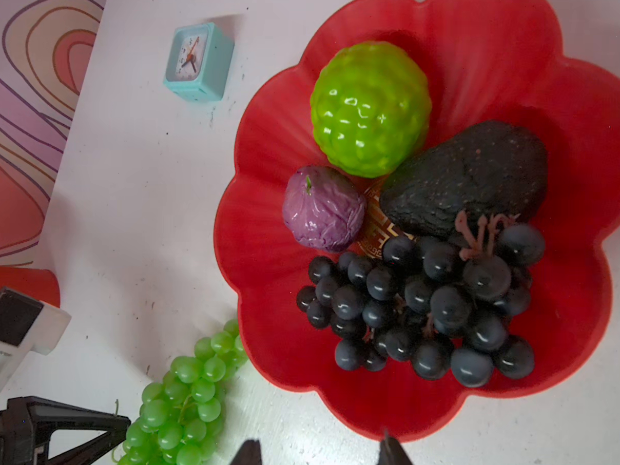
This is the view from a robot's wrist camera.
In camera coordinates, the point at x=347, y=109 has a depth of 214 millimetres.
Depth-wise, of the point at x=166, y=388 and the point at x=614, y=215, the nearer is the point at x=614, y=215.
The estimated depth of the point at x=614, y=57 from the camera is 207 millimetres.
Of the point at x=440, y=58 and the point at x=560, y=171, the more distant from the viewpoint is the point at x=440, y=58.
